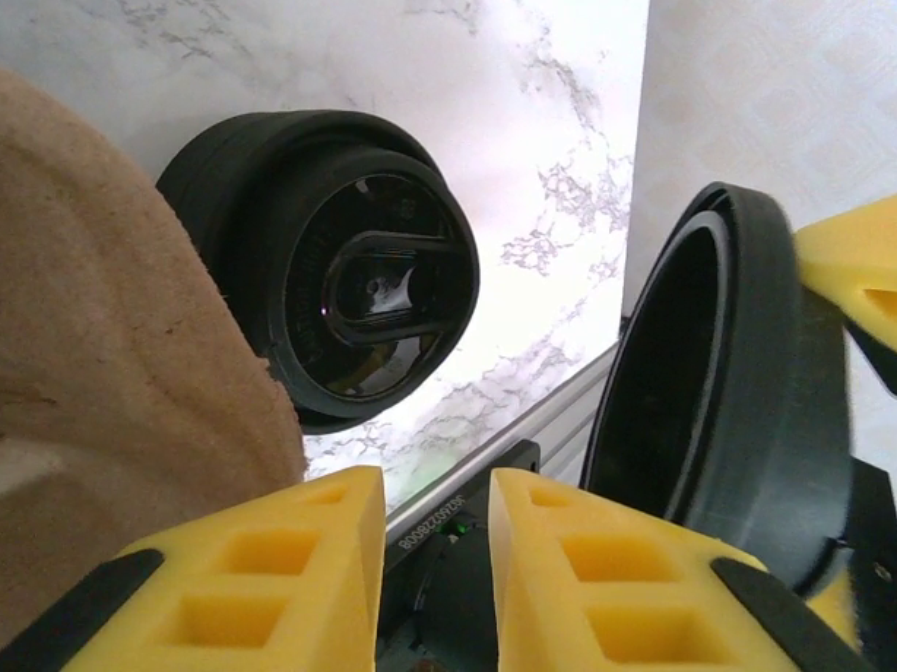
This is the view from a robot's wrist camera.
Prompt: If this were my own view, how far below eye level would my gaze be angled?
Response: 34 degrees.

